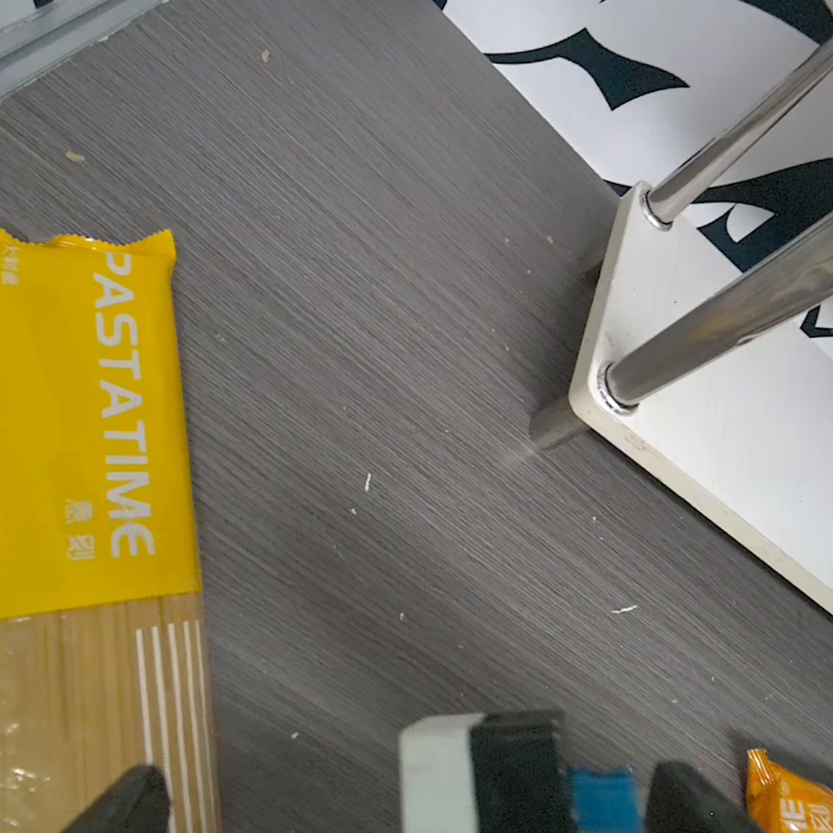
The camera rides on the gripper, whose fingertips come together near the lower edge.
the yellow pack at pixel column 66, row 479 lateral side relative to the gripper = Left.
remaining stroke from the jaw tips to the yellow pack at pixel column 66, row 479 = 0.130 meters.
